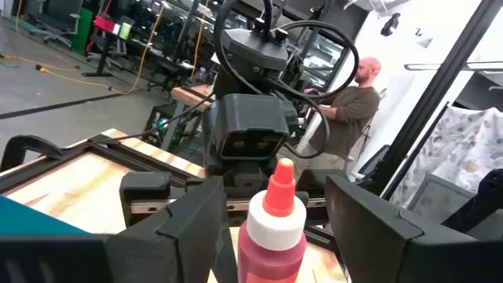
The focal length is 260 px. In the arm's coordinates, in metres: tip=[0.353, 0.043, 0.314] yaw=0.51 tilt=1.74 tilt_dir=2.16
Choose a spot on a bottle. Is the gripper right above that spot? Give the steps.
Bottle: pixel (272, 228)
Spot straight below the gripper: (276, 188)
Gap right in the picture ≈ 0.004 m
Gap up in the picture ≈ -0.006 m
Picture right, in the arm's axes = (cos(yaw), sin(yaw)) = (cos(0.51), sin(0.51)) = (0.873, 0.488)
Picture up, in the arm's axes = (-sin(yaw), cos(yaw)) = (-0.488, 0.873)
Move = gap right * picture right + gap up * picture up = 0.004 * (0.873, 0.488) + (-0.006) * (-0.488, 0.873) = (0.006, -0.003) m
Goal = tip + move = (0.353, 0.043) + (0.006, -0.003) = (0.359, 0.040) m
Length of the move = sqrt(0.006^2 + (-0.003)^2) = 0.007 m
Lined up (within 0.02 m)? 0.007 < 0.02, so yes
